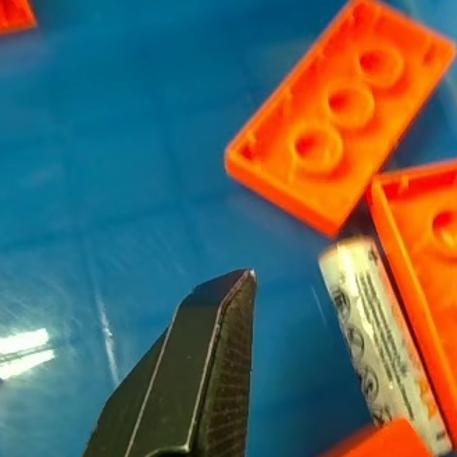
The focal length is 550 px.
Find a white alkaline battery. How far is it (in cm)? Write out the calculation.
Location: (386, 360)
Opposite edges: (353, 362), (411, 341)
Span in pixels = √((411 − 353)² + (362 − 341)²) = 62 px
Real span ≈ 1.4 cm
Depth = focal length × real span ÷ span in pixels = 550 × 1.4 ÷ 62 = 12.4 cm
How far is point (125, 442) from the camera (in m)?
0.062
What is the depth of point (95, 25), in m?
0.159
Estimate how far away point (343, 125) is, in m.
0.135
